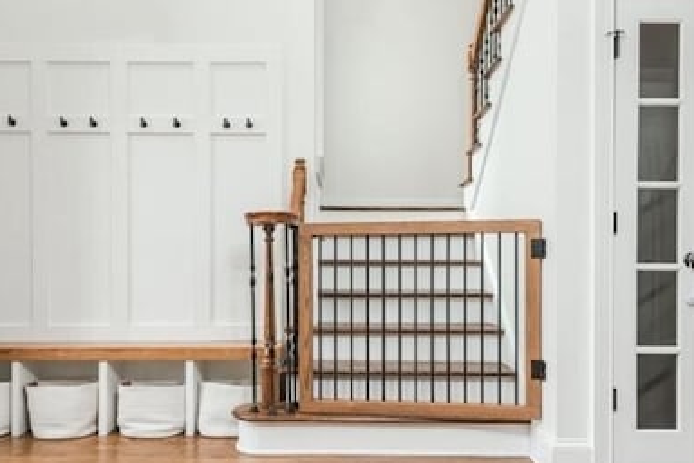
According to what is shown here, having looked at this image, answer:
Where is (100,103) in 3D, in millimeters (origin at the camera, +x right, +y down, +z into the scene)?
(-1490, -768, 4366)

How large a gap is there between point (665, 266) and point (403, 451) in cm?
153

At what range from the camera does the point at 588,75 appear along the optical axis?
3.26 metres

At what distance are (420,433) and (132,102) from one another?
2.57m

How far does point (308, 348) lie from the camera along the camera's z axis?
366 cm

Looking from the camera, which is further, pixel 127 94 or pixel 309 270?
pixel 127 94

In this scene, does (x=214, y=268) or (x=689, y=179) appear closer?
(x=689, y=179)

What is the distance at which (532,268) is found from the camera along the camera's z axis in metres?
3.43

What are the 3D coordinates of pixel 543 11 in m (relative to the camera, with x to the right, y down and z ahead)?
(0.93, -1.04, 3.46)

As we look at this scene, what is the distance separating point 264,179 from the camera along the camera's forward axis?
14.5 feet

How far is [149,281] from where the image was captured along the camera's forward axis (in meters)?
4.38

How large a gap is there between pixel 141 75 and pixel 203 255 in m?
1.16

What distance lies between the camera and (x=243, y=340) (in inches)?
171

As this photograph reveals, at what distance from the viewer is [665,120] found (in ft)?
10.7

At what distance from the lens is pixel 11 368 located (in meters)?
4.06

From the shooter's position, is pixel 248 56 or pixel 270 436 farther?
pixel 248 56

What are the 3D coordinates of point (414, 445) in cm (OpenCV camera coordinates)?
(34, 108, 359)

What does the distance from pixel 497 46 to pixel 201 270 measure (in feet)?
7.59

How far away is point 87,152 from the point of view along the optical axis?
435 centimetres

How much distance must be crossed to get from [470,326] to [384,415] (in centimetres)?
91

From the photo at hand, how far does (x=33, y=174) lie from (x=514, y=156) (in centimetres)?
283
